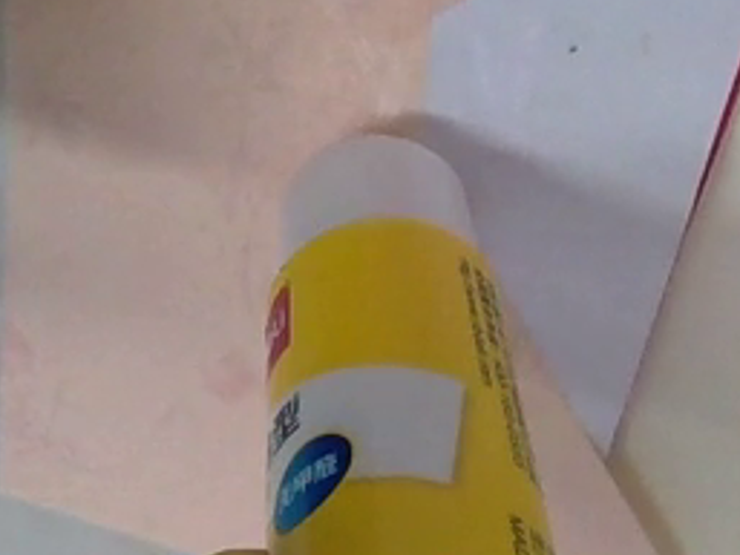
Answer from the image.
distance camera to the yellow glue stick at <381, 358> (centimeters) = 10.3
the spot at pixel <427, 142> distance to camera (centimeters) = 14.3
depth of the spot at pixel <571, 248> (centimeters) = 14.1
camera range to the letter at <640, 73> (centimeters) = 13.0
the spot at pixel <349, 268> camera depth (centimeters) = 11.4
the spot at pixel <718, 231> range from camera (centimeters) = 13.4
